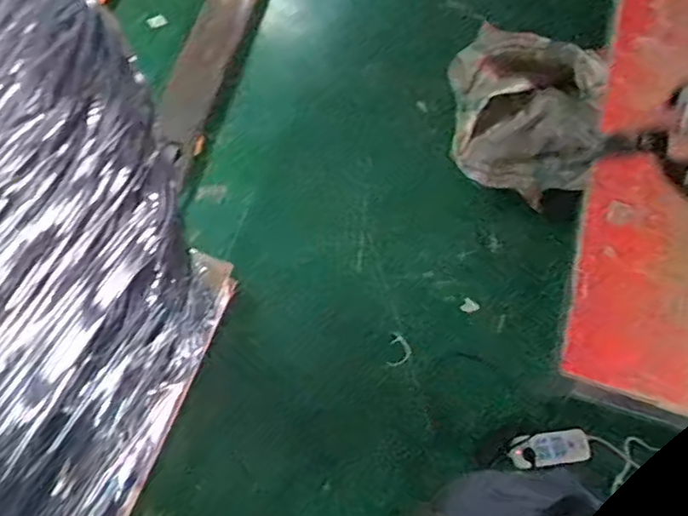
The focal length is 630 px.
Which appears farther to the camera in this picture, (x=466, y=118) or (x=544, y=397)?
(x=466, y=118)

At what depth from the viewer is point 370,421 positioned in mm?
1677

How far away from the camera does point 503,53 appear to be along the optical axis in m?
2.098

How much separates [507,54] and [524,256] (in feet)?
2.352

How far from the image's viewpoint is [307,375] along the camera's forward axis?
176.8 centimetres

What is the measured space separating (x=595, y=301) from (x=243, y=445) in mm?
987

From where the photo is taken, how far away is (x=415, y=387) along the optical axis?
1702 millimetres

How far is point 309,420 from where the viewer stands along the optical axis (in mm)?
1692

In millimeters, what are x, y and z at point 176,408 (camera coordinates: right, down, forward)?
(-384, 345, 1443)

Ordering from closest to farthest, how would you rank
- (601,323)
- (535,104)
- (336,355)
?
(601,323)
(336,355)
(535,104)

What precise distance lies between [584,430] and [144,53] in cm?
226.5

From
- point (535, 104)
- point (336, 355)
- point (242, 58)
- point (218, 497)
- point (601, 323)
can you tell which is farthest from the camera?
point (242, 58)

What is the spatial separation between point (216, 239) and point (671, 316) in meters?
1.330

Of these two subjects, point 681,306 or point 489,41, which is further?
point 489,41

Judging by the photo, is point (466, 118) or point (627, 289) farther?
point (466, 118)

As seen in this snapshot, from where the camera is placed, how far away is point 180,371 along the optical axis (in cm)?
143.8

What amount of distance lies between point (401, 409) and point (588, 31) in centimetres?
145.1

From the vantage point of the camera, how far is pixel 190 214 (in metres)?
1.912

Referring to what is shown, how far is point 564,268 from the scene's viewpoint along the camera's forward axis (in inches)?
72.66

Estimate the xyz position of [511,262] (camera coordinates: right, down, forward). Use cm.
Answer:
(48.8, 1.4, 183.7)

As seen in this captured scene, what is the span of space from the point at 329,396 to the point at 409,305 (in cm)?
34.6

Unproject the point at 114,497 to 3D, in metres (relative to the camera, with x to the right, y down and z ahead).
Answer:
(-0.499, 0.521, 1.368)

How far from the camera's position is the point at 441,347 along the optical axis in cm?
174.7
